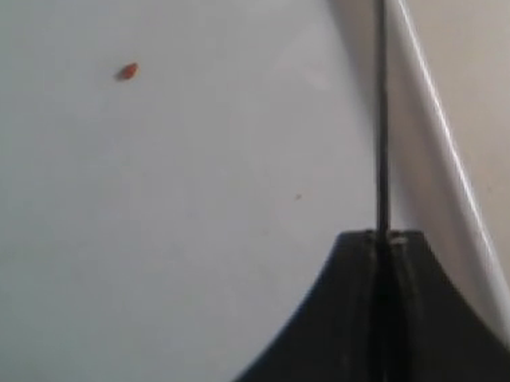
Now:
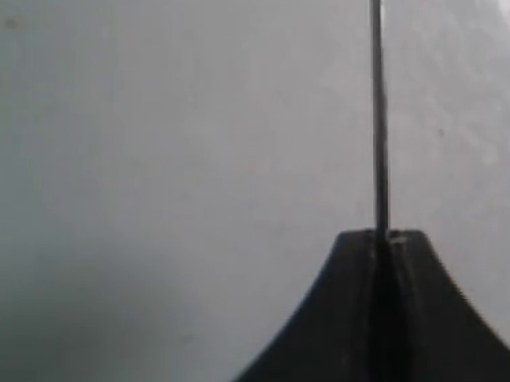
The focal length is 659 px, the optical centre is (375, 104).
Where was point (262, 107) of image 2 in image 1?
out of view
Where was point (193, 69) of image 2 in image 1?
out of view
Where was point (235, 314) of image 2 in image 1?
out of view
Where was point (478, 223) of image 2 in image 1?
out of view
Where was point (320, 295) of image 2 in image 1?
on the gripper
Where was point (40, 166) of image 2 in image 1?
out of view
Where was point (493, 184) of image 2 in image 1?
out of view
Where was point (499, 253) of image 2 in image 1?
out of view
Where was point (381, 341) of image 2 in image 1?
on the gripper
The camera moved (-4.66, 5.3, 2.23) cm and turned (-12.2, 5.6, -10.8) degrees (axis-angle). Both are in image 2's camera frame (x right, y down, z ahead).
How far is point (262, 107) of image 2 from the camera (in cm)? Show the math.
Same point in image 1: out of view, so can't triangulate
Depth ~ 14.2 cm
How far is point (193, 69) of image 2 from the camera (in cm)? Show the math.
Same point in image 1: out of view, so can't triangulate
Depth ~ 13.4 cm
